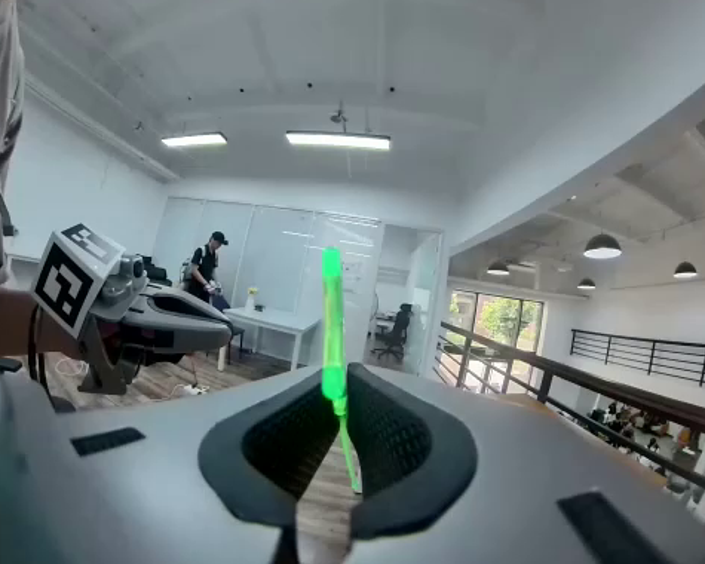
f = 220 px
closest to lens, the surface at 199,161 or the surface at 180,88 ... The surface at 180,88.
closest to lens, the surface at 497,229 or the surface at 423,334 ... The surface at 497,229.
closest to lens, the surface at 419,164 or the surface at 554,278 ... The surface at 419,164.
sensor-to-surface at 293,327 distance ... 2.35 m.
